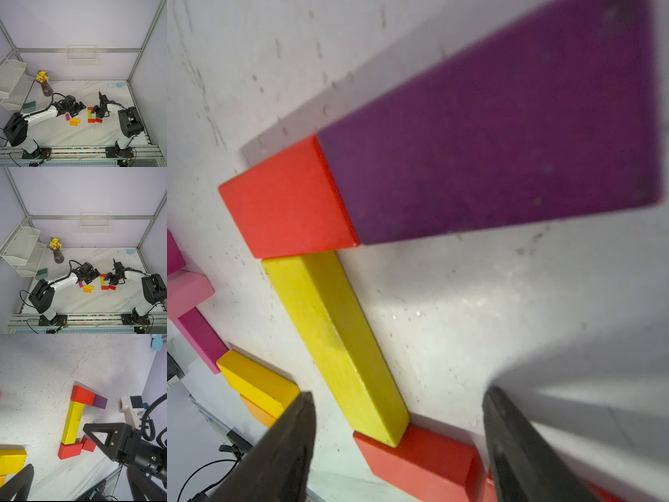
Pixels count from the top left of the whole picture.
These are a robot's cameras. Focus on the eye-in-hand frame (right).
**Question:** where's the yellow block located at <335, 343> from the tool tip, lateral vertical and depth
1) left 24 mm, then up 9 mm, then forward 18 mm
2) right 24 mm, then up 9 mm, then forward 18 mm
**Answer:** 1

